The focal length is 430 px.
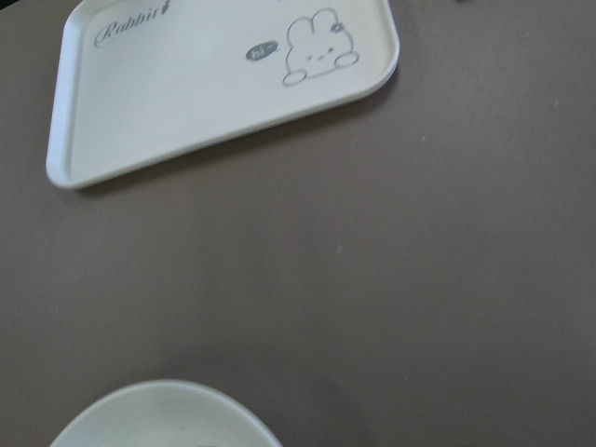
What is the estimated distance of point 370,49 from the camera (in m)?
0.319

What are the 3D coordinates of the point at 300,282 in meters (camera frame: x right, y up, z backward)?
(0.001, -0.039, -0.276)

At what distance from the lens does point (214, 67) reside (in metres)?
0.365

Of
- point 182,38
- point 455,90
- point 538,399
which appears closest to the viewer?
point 538,399

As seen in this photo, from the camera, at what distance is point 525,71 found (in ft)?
0.908

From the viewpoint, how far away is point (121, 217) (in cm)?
34.2

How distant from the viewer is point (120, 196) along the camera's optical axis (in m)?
0.350

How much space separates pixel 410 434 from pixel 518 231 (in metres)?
0.127

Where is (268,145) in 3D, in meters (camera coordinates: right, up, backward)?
(-0.023, 0.057, -0.321)

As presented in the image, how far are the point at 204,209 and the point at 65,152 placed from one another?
0.162 m

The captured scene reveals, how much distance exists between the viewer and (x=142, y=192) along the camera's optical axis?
344 mm

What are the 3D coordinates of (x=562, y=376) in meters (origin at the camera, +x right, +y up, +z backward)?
(0.132, -0.078, -0.215)

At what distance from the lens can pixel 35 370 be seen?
318mm

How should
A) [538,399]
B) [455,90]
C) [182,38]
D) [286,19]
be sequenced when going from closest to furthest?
[538,399] → [455,90] → [286,19] → [182,38]

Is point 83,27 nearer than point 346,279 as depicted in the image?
No

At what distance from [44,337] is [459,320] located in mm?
297

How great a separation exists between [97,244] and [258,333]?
15.9cm

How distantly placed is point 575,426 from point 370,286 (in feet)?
0.398

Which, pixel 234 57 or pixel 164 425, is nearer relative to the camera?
pixel 164 425

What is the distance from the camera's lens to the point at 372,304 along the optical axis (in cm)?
25.7

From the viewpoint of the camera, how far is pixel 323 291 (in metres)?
0.270

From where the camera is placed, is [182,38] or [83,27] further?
[83,27]

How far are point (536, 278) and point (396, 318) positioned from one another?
0.079 metres
